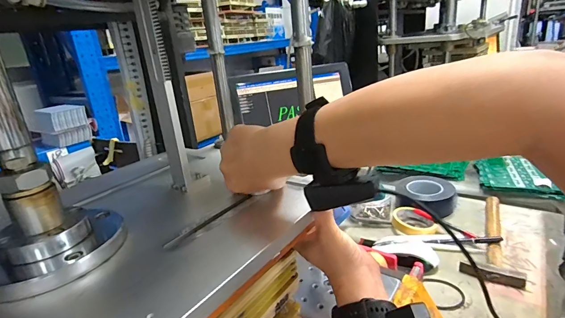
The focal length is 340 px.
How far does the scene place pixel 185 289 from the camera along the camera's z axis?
38.2 cm

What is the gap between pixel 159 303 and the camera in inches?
14.31

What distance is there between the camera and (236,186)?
0.386 meters

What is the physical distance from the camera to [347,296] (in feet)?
1.110

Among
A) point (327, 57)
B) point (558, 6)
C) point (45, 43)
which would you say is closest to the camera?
point (327, 57)

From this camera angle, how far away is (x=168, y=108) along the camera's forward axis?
0.414 meters

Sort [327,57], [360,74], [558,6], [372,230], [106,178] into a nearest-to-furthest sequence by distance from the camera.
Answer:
[106,178], [372,230], [327,57], [360,74], [558,6]

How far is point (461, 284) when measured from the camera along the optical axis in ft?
1.905

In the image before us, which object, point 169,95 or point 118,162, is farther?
point 118,162

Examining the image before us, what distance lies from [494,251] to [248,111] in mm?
636

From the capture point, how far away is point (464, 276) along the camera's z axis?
1.941 feet

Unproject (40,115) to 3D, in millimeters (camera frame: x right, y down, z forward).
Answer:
(-945, -170, 1311)

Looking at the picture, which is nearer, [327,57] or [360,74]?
[327,57]

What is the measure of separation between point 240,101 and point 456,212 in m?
0.601

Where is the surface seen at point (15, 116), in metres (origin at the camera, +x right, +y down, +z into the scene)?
(-0.235, -0.037, 0.295)

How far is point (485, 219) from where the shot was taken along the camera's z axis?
73.3 cm

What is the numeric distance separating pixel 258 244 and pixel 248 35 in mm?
2074

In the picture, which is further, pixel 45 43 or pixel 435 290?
pixel 45 43

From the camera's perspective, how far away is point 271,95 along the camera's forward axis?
926 millimetres

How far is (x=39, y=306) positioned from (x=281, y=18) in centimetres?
263.7

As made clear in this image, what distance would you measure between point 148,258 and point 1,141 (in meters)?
0.177

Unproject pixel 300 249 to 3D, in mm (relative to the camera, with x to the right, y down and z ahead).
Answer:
(21, 108, 398)

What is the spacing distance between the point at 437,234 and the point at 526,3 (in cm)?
218.9
